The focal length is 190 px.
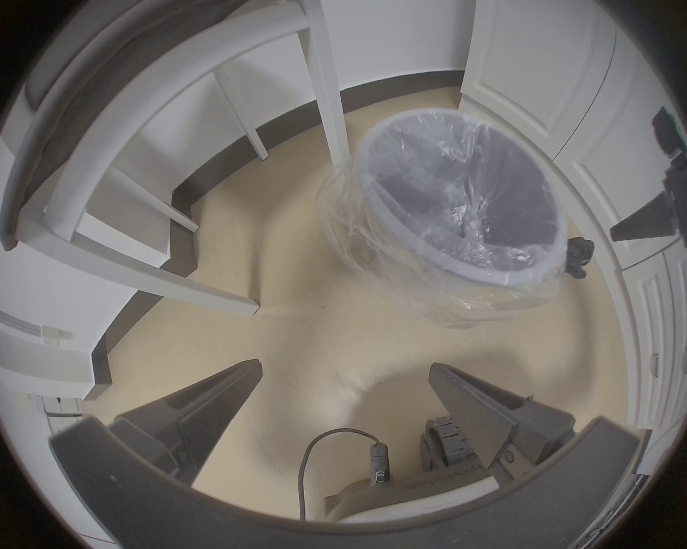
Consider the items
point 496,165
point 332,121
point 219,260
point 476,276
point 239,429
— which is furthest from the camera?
point 219,260

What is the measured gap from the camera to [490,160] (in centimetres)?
17.8

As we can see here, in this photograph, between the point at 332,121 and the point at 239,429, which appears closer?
the point at 332,121

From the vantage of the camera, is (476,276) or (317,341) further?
(317,341)

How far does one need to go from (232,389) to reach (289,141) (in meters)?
0.723

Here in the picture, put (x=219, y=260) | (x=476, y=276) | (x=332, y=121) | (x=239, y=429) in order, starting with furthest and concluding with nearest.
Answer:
(x=219, y=260) > (x=239, y=429) > (x=332, y=121) > (x=476, y=276)

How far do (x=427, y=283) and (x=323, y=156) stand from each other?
51.9 cm

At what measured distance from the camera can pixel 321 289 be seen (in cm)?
37.8

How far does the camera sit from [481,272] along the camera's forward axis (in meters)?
0.114

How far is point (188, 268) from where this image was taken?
0.425 metres

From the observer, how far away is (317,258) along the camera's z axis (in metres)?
0.397

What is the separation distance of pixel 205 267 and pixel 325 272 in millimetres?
354

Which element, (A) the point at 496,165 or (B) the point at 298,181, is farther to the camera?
(B) the point at 298,181

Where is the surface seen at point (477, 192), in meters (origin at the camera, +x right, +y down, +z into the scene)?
(0.192, -0.118, 0.216)

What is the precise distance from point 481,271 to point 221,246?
0.561 meters

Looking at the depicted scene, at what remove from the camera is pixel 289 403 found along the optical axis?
0.320 meters

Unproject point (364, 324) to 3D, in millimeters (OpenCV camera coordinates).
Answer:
(40, 95, 348)

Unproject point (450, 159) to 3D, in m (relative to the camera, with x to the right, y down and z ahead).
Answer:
(0.142, -0.154, 0.201)

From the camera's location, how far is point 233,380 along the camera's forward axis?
0.221 ft

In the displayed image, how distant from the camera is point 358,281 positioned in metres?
0.374

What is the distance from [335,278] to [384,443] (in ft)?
1.146

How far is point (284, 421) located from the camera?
310 mm

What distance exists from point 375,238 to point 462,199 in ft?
0.582
